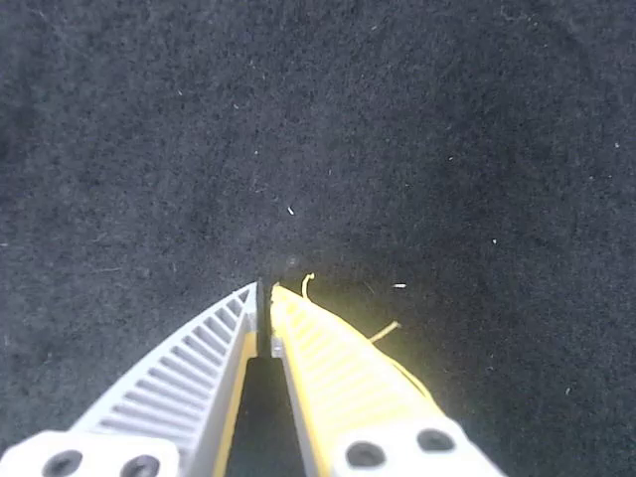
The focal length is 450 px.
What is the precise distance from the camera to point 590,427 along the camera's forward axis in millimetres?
141

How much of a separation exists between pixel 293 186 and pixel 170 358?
58 mm

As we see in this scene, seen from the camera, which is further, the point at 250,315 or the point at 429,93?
the point at 429,93

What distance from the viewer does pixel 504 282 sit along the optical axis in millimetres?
138

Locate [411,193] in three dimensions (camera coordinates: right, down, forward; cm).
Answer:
(3.1, -1.1, 13.5)

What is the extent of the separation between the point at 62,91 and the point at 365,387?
10.5 centimetres

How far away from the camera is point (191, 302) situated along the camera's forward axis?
0.122m

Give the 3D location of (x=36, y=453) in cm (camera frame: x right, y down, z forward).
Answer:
(-4.0, 3.3, 6.7)

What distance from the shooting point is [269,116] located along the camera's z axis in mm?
129

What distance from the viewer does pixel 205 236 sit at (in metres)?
0.124

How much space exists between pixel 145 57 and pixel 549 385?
0.152 m

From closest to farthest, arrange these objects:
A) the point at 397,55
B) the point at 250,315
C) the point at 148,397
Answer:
the point at 148,397, the point at 250,315, the point at 397,55

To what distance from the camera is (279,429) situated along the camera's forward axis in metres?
0.123

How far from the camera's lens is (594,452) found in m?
0.141

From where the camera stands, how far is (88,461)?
0.216ft

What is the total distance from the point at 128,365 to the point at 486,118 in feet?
0.409

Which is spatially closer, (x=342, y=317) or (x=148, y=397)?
(x=148, y=397)

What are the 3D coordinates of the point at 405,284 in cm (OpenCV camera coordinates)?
(2.9, 1.6, 13.3)

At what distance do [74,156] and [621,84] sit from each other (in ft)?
0.550

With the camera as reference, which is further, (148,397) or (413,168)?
(413,168)

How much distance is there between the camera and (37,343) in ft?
0.380

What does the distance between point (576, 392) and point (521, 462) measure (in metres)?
0.028

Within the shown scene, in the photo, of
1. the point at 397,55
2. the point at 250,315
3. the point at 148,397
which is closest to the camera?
the point at 148,397
